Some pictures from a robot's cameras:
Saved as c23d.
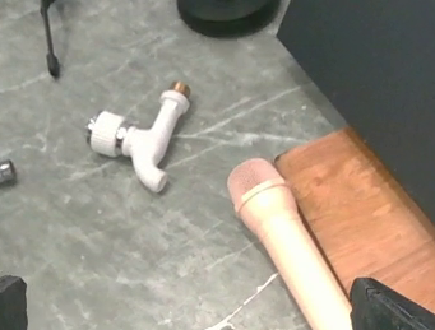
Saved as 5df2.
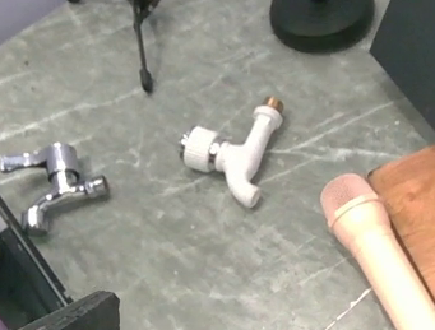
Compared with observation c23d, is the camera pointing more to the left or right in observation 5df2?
Left.
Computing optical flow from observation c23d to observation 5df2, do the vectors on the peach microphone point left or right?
Right.
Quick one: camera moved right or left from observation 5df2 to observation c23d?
Right.
